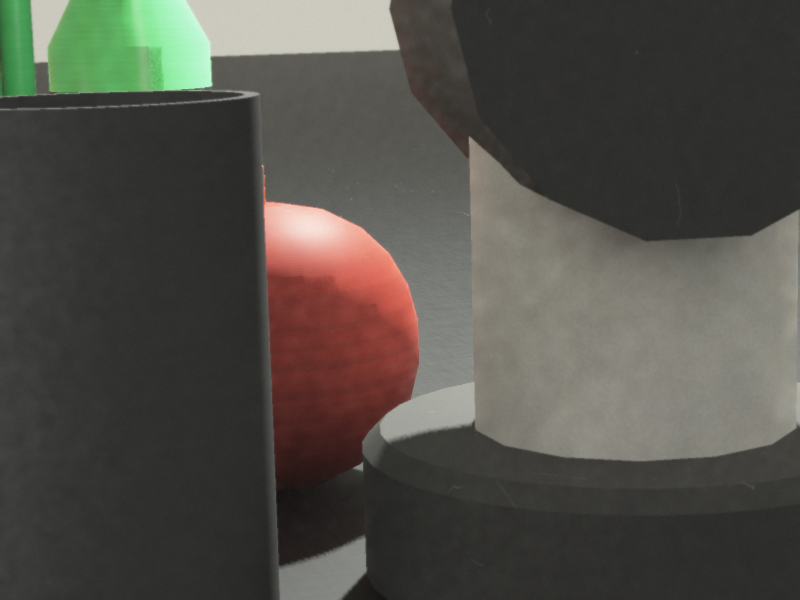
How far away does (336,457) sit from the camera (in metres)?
0.45

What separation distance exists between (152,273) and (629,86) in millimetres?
95

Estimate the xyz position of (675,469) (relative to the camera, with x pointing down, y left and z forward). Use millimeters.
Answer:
(33, -53, 344)

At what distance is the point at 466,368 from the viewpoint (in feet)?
2.03

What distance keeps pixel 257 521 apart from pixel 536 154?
9.4 cm

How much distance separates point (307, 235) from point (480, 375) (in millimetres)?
86

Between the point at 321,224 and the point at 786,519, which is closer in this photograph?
the point at 786,519

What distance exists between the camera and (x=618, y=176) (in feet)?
1.07

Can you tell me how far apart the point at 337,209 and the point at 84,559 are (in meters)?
0.79

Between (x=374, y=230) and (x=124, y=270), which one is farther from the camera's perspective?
(x=374, y=230)

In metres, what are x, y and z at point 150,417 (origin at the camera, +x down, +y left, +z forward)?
(0.022, 0.047, 0.334)

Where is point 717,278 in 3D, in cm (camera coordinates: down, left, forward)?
(-0.4, -6.2, 34.7)

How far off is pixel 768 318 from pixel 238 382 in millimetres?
107

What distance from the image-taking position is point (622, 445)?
0.35 metres

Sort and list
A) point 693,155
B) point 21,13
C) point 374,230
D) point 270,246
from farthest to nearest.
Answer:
point 21,13 > point 374,230 > point 270,246 > point 693,155

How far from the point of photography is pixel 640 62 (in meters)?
0.32

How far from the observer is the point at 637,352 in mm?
348

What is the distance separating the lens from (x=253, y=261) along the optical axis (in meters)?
0.35

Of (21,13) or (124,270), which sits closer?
(124,270)

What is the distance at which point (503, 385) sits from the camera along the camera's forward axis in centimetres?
36.4

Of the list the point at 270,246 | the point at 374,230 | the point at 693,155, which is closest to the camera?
the point at 693,155

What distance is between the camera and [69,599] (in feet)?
1.11

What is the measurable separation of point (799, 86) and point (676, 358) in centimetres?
5.8
